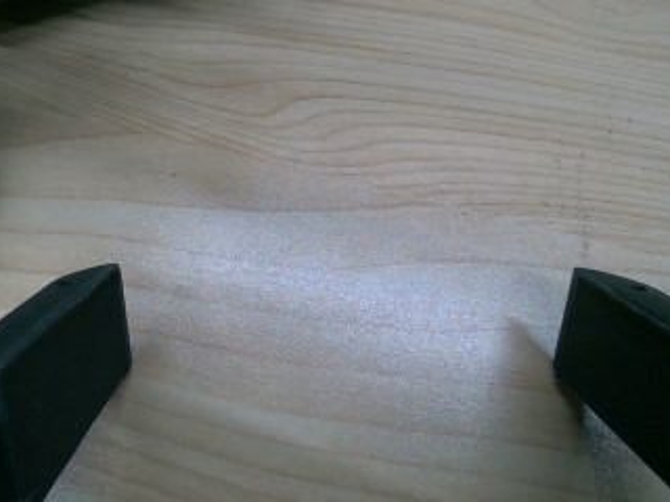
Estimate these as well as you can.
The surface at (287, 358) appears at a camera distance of 6.8 cm.
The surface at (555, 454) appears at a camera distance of 6.5 cm.
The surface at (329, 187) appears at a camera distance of 8.3 cm.
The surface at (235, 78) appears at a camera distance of 9.4 cm.
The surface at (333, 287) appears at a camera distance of 7.4 cm.
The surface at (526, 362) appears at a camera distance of 7.1 cm.
